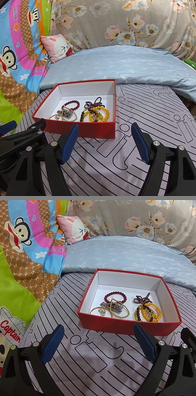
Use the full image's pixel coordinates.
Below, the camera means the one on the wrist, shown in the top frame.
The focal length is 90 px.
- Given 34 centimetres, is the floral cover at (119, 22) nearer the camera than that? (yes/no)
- No
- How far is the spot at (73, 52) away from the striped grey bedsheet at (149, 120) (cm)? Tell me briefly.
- Estimated: 115.0 centimetres.
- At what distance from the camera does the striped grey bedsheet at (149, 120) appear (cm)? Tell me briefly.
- It's 22.7 centimetres away.
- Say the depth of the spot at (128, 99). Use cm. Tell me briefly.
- About 31.4 centimetres from the camera.
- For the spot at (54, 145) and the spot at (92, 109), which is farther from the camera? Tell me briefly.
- That's the spot at (92, 109).
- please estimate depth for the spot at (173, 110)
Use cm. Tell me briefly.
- It's about 23.1 centimetres away.
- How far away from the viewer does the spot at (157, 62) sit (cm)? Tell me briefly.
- Its depth is about 55.4 centimetres.
